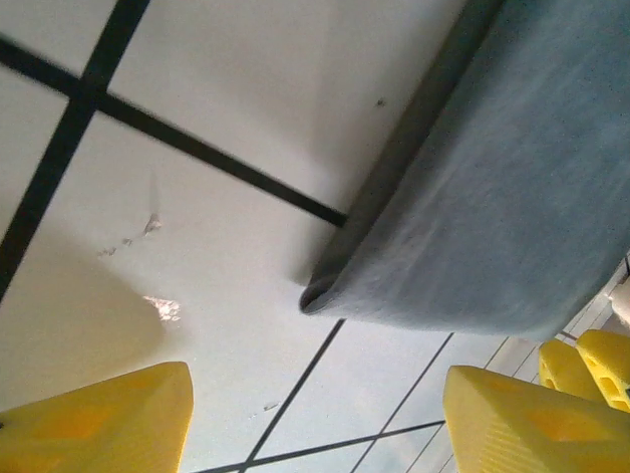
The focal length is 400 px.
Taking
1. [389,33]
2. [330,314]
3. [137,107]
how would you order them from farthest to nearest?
1. [330,314]
2. [389,33]
3. [137,107]

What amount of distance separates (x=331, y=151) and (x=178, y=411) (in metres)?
0.069

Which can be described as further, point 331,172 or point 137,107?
point 331,172

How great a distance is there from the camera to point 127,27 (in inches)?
2.40

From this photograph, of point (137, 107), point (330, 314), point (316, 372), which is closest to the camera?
point (137, 107)

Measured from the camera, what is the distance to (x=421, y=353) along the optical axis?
0.658ft

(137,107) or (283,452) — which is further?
(283,452)

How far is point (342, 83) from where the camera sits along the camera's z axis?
0.295ft

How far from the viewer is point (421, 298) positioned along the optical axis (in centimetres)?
13.8

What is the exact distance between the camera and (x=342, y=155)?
3.96 inches

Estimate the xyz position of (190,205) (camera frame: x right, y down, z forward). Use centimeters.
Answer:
(-2.6, -0.6, 8.2)

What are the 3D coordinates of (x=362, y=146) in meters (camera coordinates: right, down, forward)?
(0.012, -0.023, 0.103)

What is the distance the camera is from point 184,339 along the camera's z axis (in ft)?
0.327

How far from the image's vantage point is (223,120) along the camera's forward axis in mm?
77

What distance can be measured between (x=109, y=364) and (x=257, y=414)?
0.207 feet

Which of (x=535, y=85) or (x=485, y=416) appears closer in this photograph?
(x=485, y=416)

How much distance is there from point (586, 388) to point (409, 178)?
0.257 m

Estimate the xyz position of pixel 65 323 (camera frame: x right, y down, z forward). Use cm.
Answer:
(-5.0, 1.8, 7.8)

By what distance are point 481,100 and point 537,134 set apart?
0.150 feet

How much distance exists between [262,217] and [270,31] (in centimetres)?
4.0

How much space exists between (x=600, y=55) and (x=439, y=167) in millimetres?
80

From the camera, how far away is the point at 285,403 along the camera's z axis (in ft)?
0.472

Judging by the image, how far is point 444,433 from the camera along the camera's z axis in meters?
0.315
